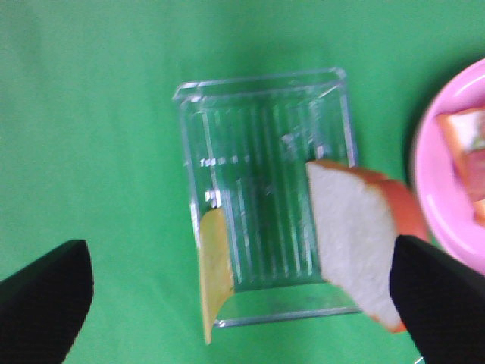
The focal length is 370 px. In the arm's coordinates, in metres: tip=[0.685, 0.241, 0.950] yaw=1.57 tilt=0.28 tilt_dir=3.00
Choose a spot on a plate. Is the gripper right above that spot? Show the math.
Plate: at (443, 200)
Going straight down, the gripper lands at: (226, 180)
Offset right in the image ≈ 0.196 m
Offset up in the image ≈ -0.014 m
Image right, in the arm's axes = (cos(yaw), sin(yaw)) = (cos(1.57), sin(1.57)) = (0.001, 1.000)
Image up, in the arm's axes = (-sin(yaw), cos(yaw)) = (-1.000, 0.001)
Move = offset right · image right + offset up · image up = 0.196 · (0.001, 1.000) + (-0.014) · (-1.000, 0.001) = (0.014, 0.196) m
Goal = tip + move = (0.685, 0.241) + (0.014, 0.196) = (0.699, 0.437) m
Length of the move = √(0.014² + 0.196²) = 0.196 m
Lined up (within 0.02 m)? 0.196 ≥ 0.02, so no
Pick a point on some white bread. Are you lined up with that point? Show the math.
White bread: at (362, 208)
Going straight down, the gripper lands at: (226, 180)
Offset right in the image ≈ 0.086 m
Offset up in the image ≈ -0.005 m
Image right, in the arm's axes = (cos(yaw), sin(yaw)) = (cos(1.57), sin(1.57)) = (0.001, 1.000)
Image up, in the arm's axes = (-sin(yaw), cos(yaw)) = (-1.000, 0.001)
Move = offset right · image right + offset up · image up = 0.086 · (0.001, 1.000) + (-0.005) · (-1.000, 0.001) = (0.005, 0.086) m
Goal = tip + move = (0.685, 0.241) + (0.005, 0.086) = (0.690, 0.327) m
Length of the move = √(0.005² + 0.086²) = 0.086 m
Lined up (within 0.02 m)? 0.086 ≥ 0.02, so no
